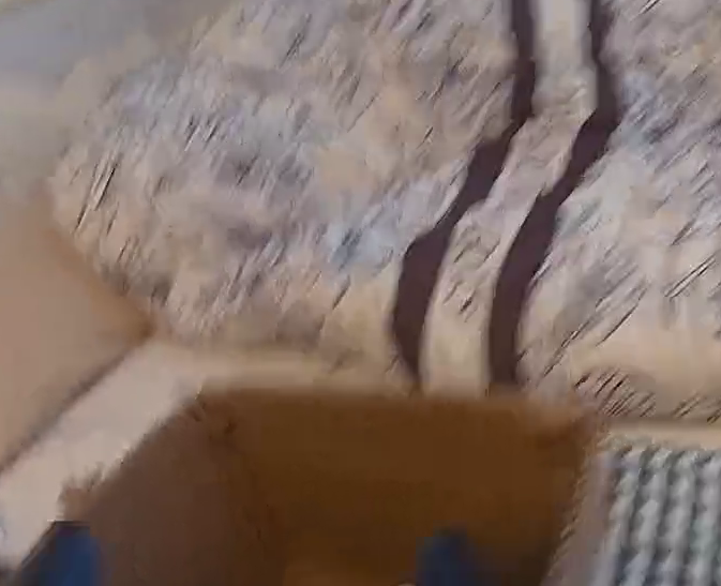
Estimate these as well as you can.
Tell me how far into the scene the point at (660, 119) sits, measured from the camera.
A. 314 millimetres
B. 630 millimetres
B
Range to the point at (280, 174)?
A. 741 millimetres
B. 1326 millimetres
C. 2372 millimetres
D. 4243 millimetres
A
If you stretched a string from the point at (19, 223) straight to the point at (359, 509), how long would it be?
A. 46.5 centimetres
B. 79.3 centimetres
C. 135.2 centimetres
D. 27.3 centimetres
B
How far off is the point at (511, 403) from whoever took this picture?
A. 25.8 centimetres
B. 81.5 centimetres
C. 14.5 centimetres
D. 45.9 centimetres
A
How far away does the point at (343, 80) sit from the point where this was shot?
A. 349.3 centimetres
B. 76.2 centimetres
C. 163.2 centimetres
B
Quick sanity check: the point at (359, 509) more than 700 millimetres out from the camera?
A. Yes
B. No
B
